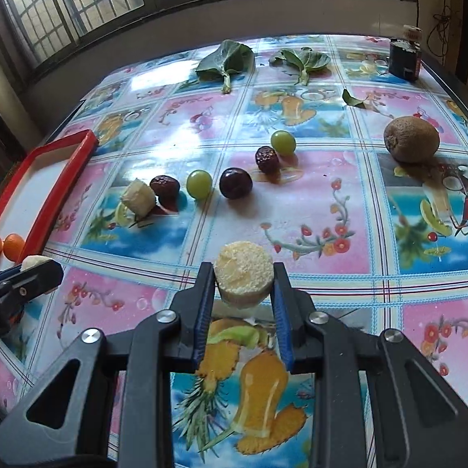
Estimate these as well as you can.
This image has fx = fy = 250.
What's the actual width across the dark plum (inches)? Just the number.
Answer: 1.1
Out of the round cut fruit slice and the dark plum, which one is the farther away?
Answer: dark plum
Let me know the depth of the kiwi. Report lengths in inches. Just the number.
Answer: 6.9
